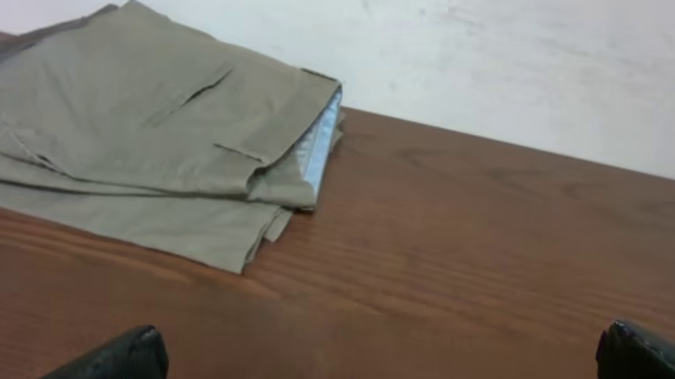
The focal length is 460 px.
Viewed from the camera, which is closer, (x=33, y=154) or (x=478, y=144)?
(x=33, y=154)

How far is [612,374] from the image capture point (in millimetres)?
85

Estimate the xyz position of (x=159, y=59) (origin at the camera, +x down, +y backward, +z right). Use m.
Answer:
(-0.136, -0.498, -0.184)

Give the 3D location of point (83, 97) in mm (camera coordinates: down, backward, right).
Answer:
(-87, -455, -238)

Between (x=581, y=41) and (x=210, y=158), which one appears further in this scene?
(x=581, y=41)

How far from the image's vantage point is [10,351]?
262 mm

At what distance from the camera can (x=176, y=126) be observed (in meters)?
0.43

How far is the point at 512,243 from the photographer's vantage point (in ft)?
1.37

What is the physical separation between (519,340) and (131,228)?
0.29 m

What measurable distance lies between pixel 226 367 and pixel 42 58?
384mm

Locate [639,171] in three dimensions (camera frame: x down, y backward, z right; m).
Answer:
(-0.026, -0.606, 0.428)

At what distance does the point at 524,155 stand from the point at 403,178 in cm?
20.7

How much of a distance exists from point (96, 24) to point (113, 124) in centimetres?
17.7

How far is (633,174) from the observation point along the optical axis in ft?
1.97

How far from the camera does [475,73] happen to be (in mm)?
562

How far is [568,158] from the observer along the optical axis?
602mm

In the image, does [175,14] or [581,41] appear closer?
[581,41]

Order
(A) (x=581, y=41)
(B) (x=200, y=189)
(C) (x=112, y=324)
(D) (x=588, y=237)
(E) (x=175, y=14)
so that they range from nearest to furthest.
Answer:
(C) (x=112, y=324), (B) (x=200, y=189), (D) (x=588, y=237), (A) (x=581, y=41), (E) (x=175, y=14)

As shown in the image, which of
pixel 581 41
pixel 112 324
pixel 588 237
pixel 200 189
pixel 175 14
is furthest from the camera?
pixel 175 14

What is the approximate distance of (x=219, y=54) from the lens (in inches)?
19.85

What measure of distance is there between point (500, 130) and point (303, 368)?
443 mm

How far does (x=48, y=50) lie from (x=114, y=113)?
123mm

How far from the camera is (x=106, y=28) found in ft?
1.74
